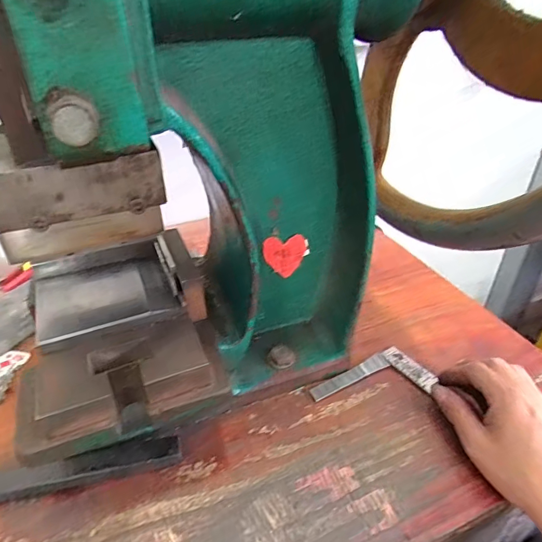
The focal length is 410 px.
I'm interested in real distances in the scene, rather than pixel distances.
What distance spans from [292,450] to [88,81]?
0.285 meters

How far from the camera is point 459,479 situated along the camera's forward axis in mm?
301

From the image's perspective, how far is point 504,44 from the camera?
0.787 ft

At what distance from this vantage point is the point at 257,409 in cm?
35.5

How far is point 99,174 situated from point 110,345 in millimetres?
115

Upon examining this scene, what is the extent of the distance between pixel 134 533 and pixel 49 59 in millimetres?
284

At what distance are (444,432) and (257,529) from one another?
0.166 metres

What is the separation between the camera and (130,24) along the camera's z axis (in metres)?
0.184

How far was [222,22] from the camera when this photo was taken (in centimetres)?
23.2

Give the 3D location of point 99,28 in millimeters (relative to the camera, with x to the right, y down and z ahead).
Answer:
(-66, -94, 159)

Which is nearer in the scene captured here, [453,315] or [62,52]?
[62,52]

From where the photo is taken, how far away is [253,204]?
323mm

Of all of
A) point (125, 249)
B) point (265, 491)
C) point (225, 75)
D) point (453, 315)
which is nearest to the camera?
point (225, 75)

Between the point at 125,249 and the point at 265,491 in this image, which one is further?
the point at 125,249

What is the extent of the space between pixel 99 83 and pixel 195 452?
26.9 cm

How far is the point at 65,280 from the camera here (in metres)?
0.319

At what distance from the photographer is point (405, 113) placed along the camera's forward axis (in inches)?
16.14

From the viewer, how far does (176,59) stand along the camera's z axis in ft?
0.810

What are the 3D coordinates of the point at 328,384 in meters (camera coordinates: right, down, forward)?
(0.053, 0.104, 0.375)

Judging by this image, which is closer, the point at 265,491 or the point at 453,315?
the point at 265,491

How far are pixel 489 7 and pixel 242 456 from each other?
0.344 m

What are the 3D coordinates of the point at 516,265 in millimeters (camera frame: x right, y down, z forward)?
(602, -13, 1008)

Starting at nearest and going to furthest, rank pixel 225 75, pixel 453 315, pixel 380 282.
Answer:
pixel 225 75
pixel 453 315
pixel 380 282
